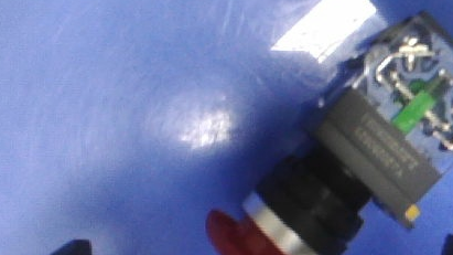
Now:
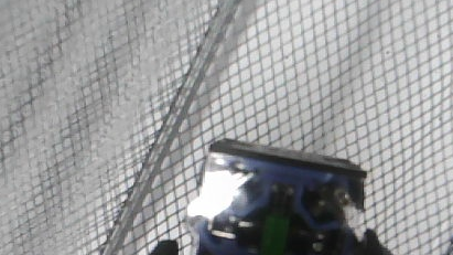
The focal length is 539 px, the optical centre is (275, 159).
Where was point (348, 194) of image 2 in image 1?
moved
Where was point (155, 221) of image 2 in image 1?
out of view
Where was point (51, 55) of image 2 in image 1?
out of view
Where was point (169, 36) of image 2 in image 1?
out of view
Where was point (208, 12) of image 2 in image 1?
out of view
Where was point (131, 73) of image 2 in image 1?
out of view
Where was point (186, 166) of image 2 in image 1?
out of view
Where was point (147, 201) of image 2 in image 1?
out of view
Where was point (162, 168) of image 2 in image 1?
out of view
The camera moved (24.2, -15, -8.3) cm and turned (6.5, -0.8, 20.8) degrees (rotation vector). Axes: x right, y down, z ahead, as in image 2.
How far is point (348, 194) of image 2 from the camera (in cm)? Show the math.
Match in image 1: it moved, so can't triangulate
Estimated depth ≈ 11.7 cm
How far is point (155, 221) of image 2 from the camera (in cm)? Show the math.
Match in image 1: out of view, so can't triangulate
Estimated depth ≈ 24.6 cm
